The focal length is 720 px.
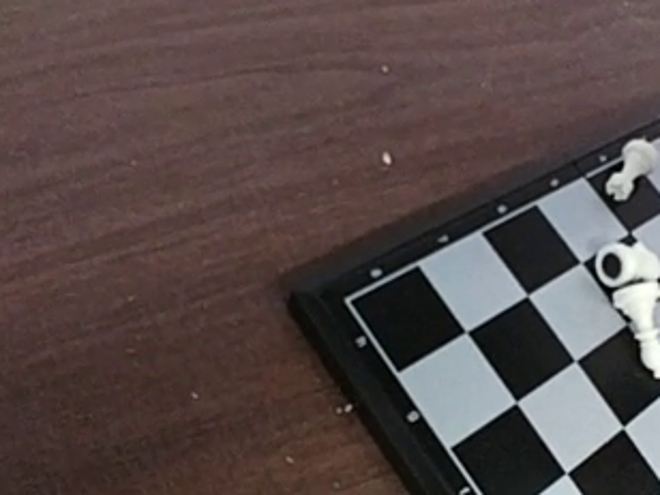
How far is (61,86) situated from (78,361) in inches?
5.04

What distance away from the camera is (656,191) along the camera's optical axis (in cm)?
30.9

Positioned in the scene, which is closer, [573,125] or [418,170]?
[418,170]

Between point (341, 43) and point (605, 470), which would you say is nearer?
point (605, 470)

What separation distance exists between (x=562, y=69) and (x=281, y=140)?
0.525 ft

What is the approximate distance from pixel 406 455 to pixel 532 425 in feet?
0.158

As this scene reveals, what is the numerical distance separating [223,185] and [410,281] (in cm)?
8.6

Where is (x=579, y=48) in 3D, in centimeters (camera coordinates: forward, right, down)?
(37.2, 13.6, -11.2)

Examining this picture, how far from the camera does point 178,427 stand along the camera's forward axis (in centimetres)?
24.2

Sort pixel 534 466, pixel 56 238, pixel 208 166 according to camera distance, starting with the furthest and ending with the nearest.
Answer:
1. pixel 208 166
2. pixel 56 238
3. pixel 534 466

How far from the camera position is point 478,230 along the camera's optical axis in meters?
0.281

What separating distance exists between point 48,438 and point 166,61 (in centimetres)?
17.4

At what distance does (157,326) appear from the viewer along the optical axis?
25.8 centimetres

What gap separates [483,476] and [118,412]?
0.128 meters

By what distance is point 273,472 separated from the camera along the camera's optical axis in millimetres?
239

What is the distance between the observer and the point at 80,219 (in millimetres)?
274

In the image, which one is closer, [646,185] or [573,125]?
[646,185]

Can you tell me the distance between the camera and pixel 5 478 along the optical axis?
0.731 feet

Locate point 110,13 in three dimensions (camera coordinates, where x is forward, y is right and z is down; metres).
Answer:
(0.329, -0.108, -0.113)

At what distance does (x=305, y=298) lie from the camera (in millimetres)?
257

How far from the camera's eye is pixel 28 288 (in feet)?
0.844

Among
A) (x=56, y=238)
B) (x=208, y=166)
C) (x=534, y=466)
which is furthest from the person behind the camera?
(x=208, y=166)

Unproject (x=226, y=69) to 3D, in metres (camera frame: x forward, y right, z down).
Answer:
(0.322, -0.048, -0.081)
